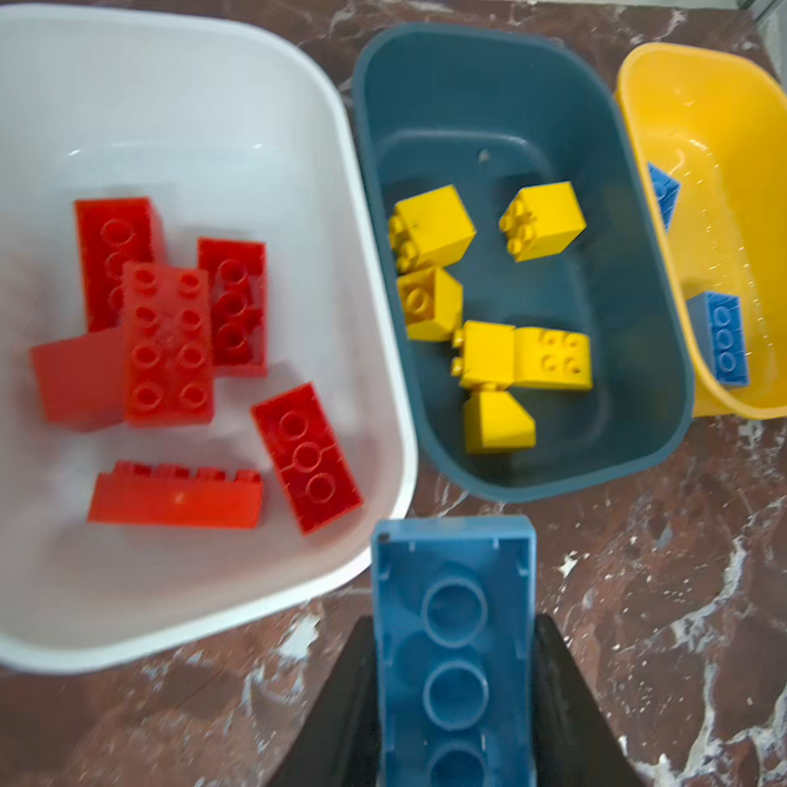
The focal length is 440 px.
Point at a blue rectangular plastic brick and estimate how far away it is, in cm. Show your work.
Position in the image: (452, 569)
Edge pixels: (377, 651), (530, 651)
Size in pixels = 530 − 377 = 153 px
Real size ≈ 2.9 cm
Depth = focal length × real size ÷ size in pixels = 440 × 2.9 ÷ 153 = 8.3 cm
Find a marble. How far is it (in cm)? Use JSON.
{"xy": [766, 585], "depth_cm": 31.5}
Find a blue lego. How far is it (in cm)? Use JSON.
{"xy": [714, 309], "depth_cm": 32.1}
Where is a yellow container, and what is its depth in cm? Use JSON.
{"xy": [753, 244], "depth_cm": 36.1}
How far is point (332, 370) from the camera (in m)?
0.249
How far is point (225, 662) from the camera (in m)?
0.211
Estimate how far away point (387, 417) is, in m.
0.204
